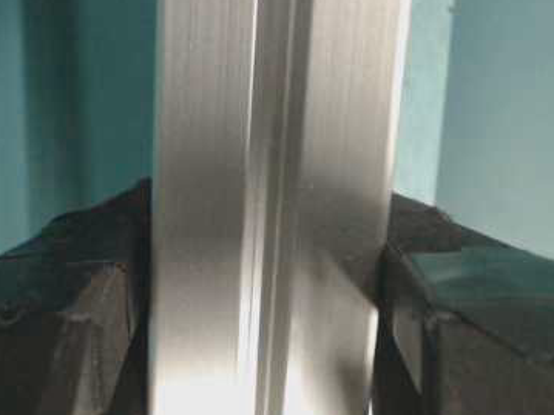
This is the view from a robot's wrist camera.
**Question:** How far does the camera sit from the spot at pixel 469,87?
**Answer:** Looks like 18.7 centimetres.

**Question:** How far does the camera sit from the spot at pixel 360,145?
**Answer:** Looks like 11.8 centimetres.

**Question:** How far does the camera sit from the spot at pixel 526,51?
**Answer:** Looks like 18.4 centimetres.

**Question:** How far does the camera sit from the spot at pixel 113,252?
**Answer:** Looks like 11.2 centimetres.

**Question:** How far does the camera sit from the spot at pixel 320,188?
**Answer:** Looks like 11.8 centimetres.

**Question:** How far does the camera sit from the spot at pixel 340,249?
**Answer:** Looks like 12.1 centimetres.

